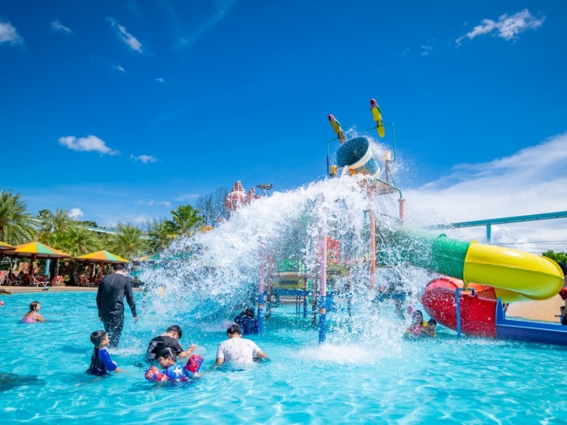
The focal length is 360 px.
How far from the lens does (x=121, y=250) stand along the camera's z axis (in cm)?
3705

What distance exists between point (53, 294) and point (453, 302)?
23048 mm

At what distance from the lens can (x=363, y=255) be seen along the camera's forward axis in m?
10.5

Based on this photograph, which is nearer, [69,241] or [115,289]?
[115,289]

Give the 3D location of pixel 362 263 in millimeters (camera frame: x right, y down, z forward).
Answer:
(2303, 1484, 10405)

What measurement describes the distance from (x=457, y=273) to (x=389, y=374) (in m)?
4.43

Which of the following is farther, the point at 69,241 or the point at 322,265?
the point at 69,241

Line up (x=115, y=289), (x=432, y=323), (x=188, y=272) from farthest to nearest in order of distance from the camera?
(x=188, y=272)
(x=432, y=323)
(x=115, y=289)

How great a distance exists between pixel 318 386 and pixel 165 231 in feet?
109

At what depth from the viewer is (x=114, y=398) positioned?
4.85m

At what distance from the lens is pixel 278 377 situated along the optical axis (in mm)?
6049

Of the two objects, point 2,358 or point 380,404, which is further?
point 2,358

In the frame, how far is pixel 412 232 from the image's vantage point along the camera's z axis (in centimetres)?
1048

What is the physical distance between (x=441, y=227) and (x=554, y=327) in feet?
16.2

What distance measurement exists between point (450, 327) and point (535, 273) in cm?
275

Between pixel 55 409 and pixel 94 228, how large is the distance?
52236 mm

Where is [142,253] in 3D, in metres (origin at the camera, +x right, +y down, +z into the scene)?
(-14.61, 4.26, 37.57)

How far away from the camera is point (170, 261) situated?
1764cm

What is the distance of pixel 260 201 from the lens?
423 inches

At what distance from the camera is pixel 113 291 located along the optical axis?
6.96 m

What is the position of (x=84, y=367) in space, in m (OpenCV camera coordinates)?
(-3.57, 2.78, 6.52)

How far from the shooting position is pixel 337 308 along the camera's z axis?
30.8ft

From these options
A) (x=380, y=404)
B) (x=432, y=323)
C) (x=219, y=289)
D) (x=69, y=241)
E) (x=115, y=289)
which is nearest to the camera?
(x=380, y=404)
